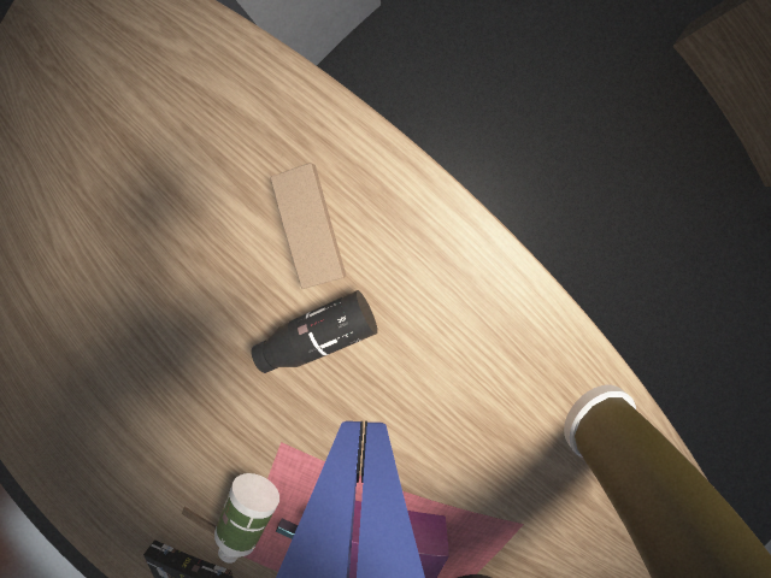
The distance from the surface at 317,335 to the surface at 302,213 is 0.110 m.
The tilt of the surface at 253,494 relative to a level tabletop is 90°.
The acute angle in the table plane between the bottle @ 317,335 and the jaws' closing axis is 27°.
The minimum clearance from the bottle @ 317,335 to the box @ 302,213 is 0.015 m.
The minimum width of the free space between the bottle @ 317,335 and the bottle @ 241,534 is 0.158 m.
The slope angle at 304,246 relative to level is 0°.
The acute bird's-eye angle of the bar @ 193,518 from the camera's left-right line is 30°.
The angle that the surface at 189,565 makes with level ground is 90°.
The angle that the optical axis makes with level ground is 79°.
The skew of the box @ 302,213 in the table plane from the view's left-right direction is 74°.
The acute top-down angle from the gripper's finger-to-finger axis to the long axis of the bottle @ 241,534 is 65°.
